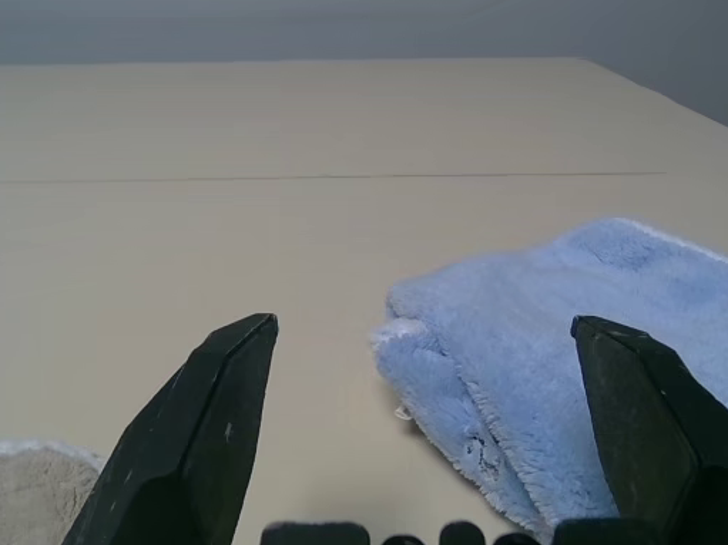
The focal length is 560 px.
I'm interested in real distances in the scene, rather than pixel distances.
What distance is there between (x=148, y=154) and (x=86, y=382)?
12.81 inches

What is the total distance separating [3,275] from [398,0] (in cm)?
68.4

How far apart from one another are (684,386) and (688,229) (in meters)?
0.315

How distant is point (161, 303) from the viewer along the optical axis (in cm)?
29.1

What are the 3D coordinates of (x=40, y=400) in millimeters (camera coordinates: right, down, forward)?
(-132, 52, 225)

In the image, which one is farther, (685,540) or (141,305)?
(141,305)

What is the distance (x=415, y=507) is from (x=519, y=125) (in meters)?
0.460

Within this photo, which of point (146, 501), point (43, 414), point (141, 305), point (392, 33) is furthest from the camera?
point (392, 33)

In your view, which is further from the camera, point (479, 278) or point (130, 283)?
point (130, 283)

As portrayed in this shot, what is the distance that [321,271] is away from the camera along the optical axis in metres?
0.323

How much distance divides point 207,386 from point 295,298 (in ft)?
0.687

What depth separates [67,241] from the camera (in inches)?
14.18

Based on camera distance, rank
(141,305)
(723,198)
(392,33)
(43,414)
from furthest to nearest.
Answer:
(392,33), (723,198), (141,305), (43,414)

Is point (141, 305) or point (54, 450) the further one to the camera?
point (141, 305)

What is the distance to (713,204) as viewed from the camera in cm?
39.0

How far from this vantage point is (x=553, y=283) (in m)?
0.239

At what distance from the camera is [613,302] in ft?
0.727

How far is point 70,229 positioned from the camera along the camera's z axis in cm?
37.6

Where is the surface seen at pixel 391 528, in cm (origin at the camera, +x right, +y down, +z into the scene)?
(0.9, 8.1, 17.3)

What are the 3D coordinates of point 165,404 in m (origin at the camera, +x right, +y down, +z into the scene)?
(-0.030, 0.020, 0.084)

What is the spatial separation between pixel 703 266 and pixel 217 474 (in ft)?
0.721

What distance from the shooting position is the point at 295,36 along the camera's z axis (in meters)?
0.837

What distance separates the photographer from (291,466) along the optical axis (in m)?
0.195
